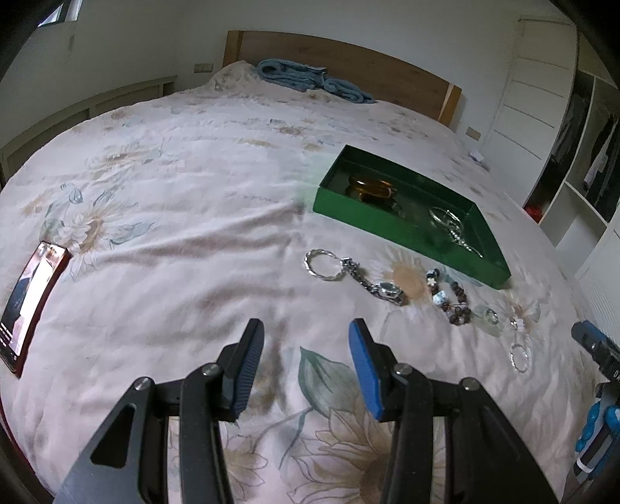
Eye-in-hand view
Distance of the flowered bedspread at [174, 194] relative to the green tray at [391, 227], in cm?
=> 26.8 centimeters
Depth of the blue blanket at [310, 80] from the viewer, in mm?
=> 1133 millimeters
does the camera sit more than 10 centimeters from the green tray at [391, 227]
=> Yes
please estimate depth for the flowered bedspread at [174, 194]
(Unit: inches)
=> 10.0 inches
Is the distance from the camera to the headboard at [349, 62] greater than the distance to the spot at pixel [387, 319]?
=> Yes
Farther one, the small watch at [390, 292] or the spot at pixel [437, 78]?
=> The spot at pixel [437, 78]
